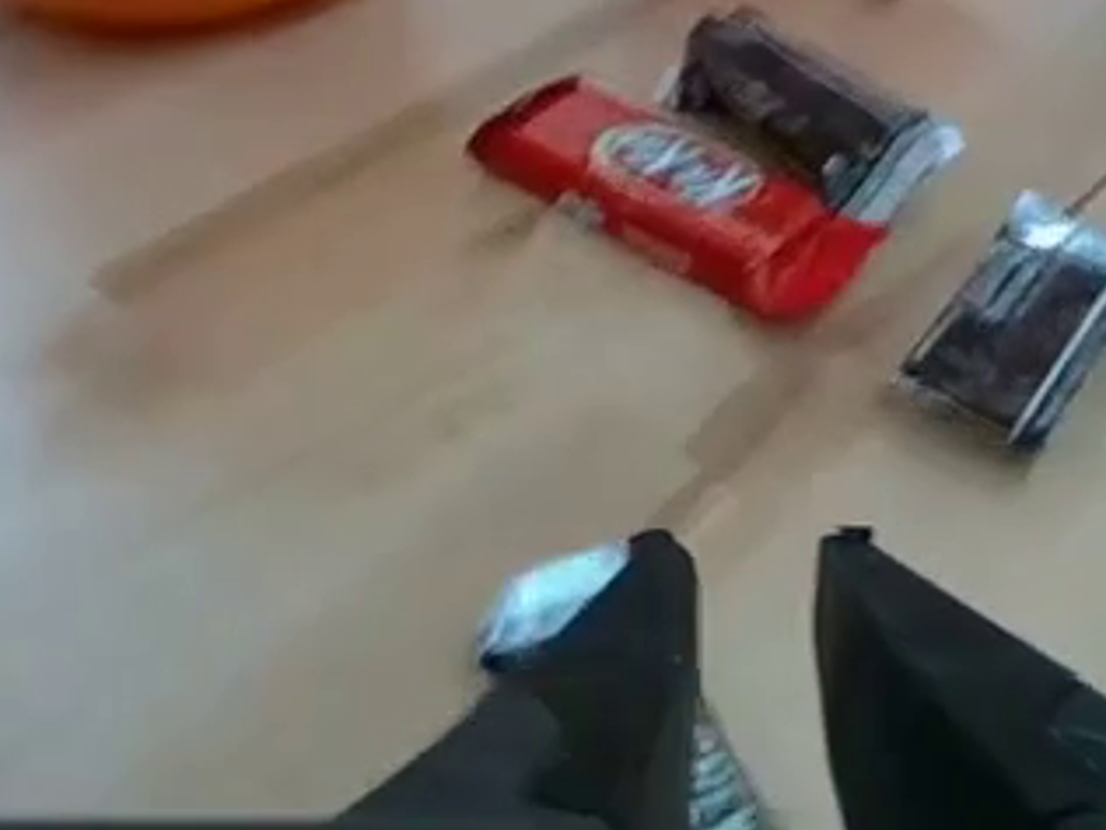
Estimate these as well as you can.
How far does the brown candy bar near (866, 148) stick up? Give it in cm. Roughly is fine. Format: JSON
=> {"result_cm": 2}
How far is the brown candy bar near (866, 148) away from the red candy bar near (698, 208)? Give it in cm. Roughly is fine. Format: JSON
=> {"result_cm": 4}
